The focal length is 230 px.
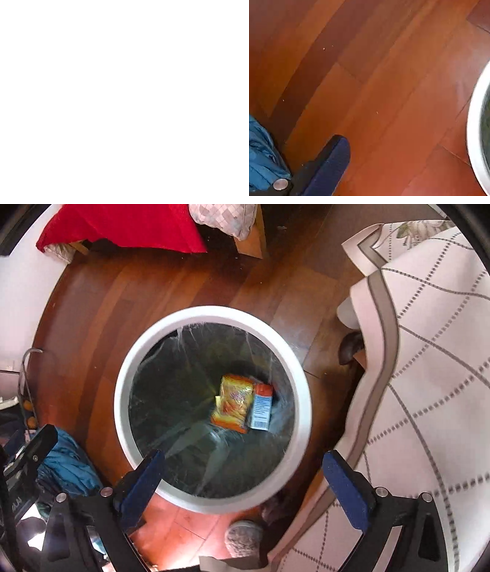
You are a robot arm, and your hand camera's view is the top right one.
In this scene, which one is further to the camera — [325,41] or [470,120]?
[325,41]

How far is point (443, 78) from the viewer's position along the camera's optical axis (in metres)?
0.498

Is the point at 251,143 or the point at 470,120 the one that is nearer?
the point at 470,120

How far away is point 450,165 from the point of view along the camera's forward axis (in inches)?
18.29

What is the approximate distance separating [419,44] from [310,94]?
344 millimetres

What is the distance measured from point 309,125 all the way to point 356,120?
159 mm

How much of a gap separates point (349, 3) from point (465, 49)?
0.381 meters

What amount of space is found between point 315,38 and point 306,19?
3.90 inches

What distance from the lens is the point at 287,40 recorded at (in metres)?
0.747

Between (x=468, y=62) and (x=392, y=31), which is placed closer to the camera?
(x=468, y=62)

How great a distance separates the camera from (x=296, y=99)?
681 mm

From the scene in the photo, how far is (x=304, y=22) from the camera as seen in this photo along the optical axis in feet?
2.381

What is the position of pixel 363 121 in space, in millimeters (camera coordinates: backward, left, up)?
(-570, 17, -60)

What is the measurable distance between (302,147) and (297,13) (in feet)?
1.482

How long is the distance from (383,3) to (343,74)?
225mm

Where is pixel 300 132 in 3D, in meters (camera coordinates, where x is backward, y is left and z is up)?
(-0.654, 0.210, -0.105)

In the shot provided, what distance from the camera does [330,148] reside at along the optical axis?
0.348 feet

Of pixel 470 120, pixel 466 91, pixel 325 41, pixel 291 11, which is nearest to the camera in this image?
pixel 470 120

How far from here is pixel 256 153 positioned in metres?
0.546

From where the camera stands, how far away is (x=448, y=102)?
0.485 meters

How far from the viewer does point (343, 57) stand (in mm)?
626

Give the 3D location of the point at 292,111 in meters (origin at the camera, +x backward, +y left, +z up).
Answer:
(-0.681, 0.244, -0.044)

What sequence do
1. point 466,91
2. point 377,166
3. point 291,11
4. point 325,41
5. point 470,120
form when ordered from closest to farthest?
point 470,120, point 466,91, point 377,166, point 325,41, point 291,11
